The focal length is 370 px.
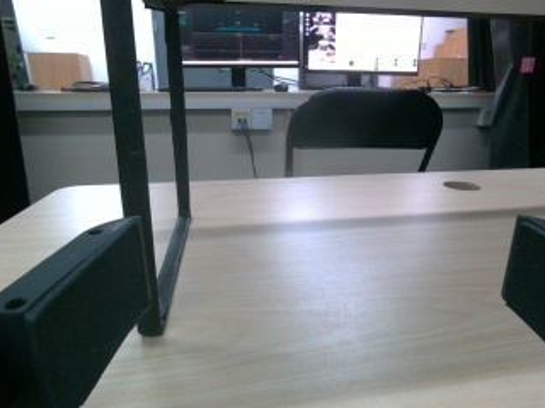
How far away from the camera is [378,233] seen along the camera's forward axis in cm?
37.2

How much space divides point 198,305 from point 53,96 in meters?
1.429

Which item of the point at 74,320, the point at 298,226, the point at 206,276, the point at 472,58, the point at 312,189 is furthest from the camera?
the point at 472,58

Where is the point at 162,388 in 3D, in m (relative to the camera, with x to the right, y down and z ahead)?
(-0.055, 0.093, 0.188)

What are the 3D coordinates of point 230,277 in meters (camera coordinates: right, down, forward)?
(-0.033, 0.059, 0.297)

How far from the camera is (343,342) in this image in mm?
218

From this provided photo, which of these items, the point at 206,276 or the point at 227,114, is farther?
the point at 227,114

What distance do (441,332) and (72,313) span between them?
221mm

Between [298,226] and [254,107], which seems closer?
[298,226]

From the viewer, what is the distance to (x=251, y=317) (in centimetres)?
24.6

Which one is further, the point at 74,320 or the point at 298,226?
the point at 298,226

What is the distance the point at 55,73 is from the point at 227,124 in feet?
8.181

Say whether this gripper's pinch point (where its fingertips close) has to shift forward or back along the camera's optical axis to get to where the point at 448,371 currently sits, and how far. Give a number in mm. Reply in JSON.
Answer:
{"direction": "forward", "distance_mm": 80}

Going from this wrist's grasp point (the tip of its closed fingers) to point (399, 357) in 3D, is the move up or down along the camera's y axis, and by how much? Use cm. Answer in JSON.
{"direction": "down", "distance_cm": 7.9}

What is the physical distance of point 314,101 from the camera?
3.301 ft

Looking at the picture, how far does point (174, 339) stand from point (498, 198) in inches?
17.92

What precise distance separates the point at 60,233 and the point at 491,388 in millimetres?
399

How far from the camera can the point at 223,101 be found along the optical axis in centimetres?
151.0

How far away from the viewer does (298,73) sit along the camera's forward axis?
6.377 ft

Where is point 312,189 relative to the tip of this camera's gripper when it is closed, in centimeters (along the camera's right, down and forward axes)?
(4.3, -2.8, 41.3)

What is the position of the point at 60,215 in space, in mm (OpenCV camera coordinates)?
(-251, 13, 447)

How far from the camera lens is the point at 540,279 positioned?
9.1 centimetres

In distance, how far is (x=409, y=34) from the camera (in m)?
1.817

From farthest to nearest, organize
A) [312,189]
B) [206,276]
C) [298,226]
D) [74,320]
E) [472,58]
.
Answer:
[472,58]
[312,189]
[298,226]
[206,276]
[74,320]

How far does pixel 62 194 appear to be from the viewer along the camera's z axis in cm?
53.0

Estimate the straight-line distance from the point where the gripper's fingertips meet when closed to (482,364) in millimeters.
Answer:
153
